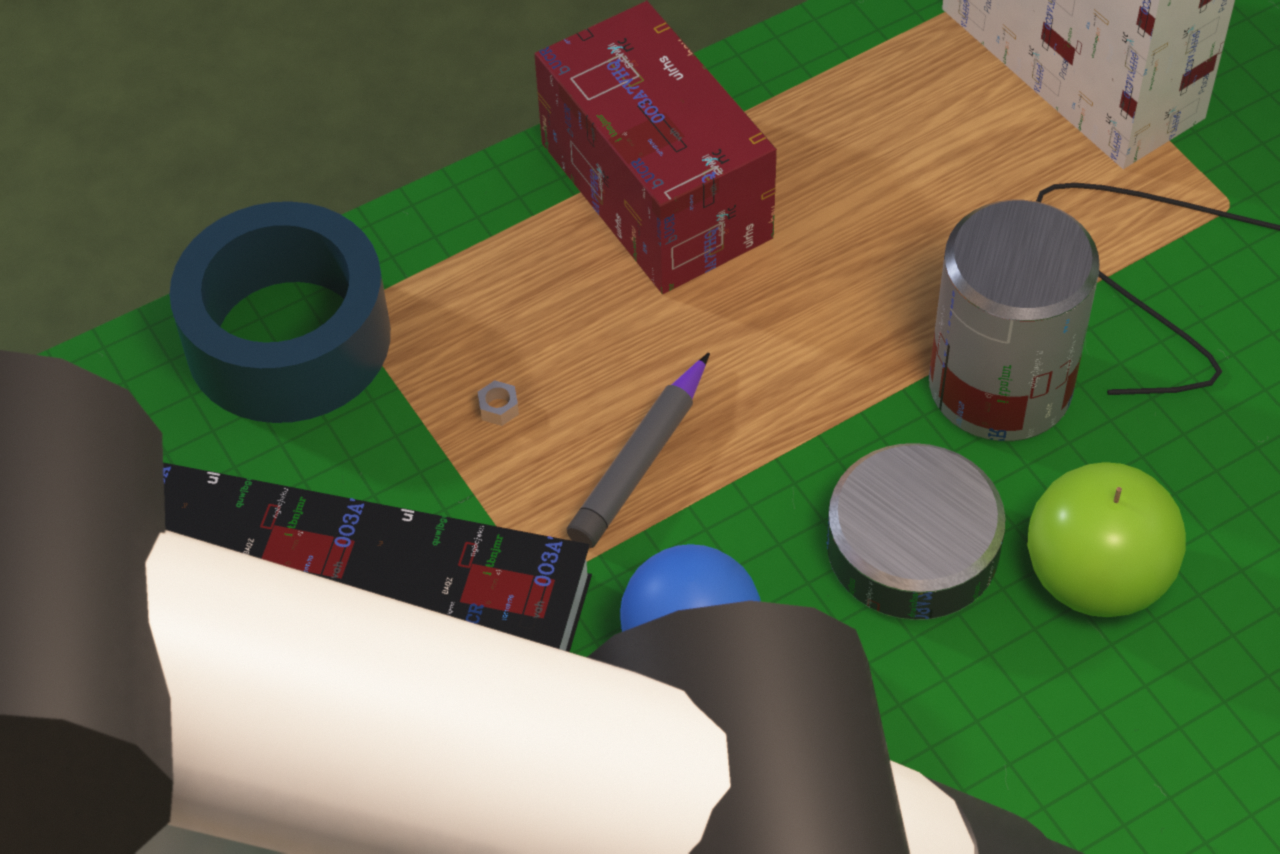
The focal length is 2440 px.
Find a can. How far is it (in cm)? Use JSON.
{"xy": [1012, 319], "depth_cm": 115.3}
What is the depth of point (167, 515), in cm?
119.3
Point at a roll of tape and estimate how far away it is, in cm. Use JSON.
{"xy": [257, 264], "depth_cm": 129.1}
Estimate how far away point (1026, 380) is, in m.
1.192
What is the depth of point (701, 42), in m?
2.627
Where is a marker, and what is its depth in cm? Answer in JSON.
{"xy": [635, 457], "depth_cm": 122.0}
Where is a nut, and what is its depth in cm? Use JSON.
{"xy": [498, 393], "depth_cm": 125.9}
